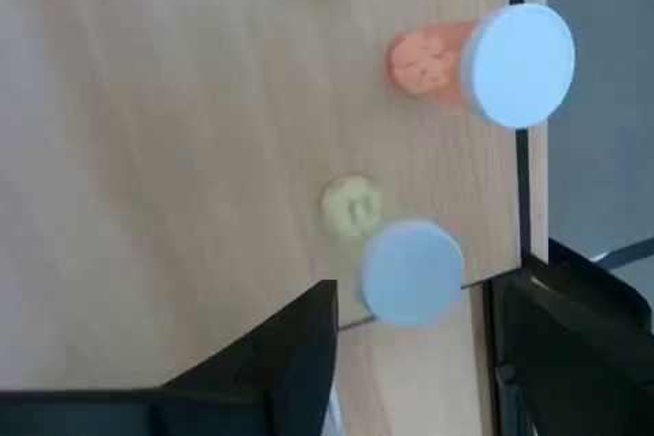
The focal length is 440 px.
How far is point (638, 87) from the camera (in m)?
1.21
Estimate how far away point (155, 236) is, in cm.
14.3
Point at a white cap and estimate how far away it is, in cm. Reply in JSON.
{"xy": [517, 54], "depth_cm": 9.4}
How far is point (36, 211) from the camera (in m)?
0.13
